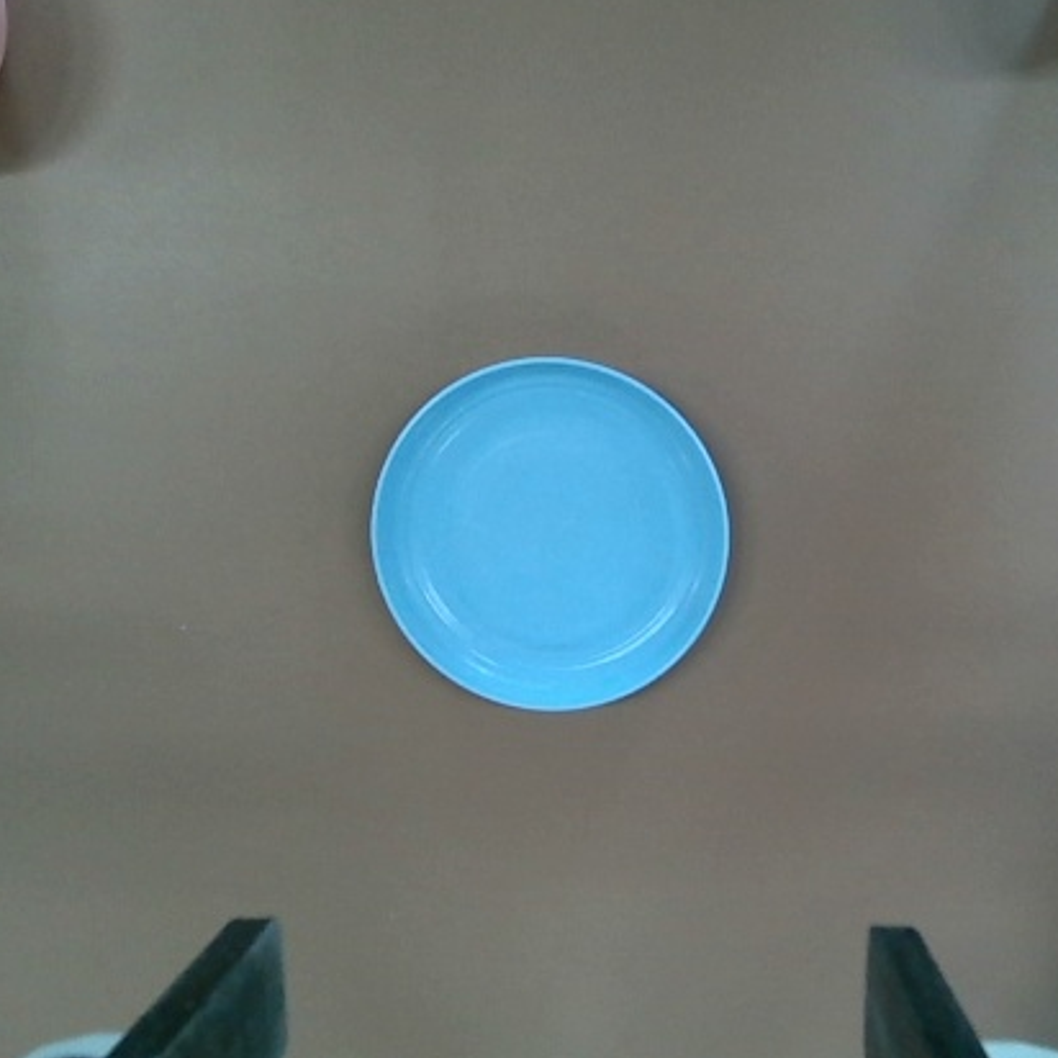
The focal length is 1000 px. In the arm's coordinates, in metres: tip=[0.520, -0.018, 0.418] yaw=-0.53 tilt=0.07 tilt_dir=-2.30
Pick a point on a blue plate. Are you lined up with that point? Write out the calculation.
Blue plate: at (550, 520)
Going straight down, the gripper lands at: (635, 557)
Offset right in the picture ≈ -0.048 m
Offset up in the picture ≈ 0.022 m
Picture right, in the arm's axes = (cos(yaw), sin(yaw)) = (cos(-0.53), sin(-0.53)) = (0.863, -0.506)
Picture up, in the arm's axes = (-sin(yaw), cos(yaw)) = (0.506, 0.863)
Move = offset right × picture right + offset up × picture up = -0.048 × (0.863, -0.506) + 0.022 × (0.506, 0.863) = (-0.030, 0.043) m
Target = tip + move = (0.520, -0.018) + (-0.030, 0.043) = (0.490, 0.025) m
Length of the move = √((-0.030)² + 0.043²) = 0.052 m
Lined up (within 0.02 m)? 0.052 ≥ 0.02, so no
